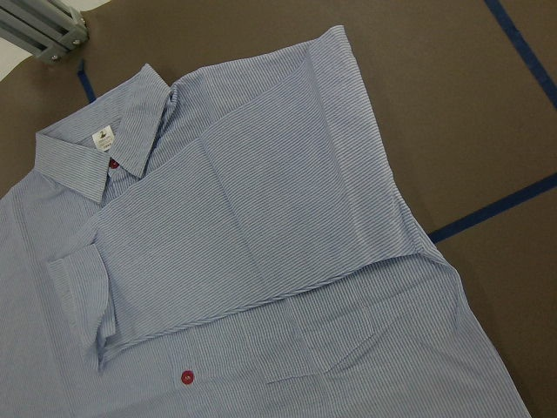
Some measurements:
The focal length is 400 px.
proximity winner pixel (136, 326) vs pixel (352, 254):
Pixel (352, 254)
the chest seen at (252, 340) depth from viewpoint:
14.7 inches
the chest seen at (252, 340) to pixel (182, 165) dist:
7.5 inches
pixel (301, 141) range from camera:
15.3 inches
